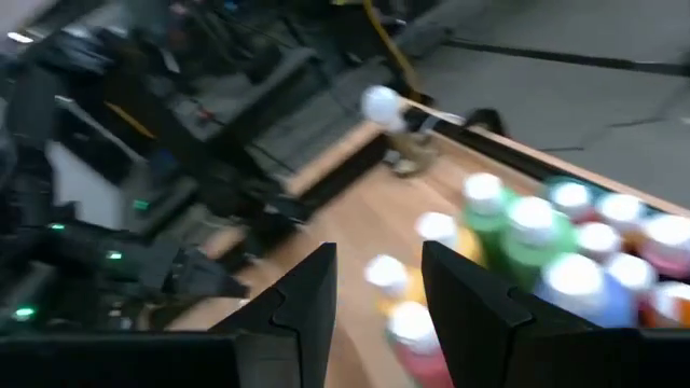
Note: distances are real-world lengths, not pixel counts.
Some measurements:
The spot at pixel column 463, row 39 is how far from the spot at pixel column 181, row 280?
Close to 296.0 centimeters.
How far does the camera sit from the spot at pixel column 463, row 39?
277.8 centimeters or so.
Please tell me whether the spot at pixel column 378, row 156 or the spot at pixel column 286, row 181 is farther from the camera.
That's the spot at pixel column 286, row 181.
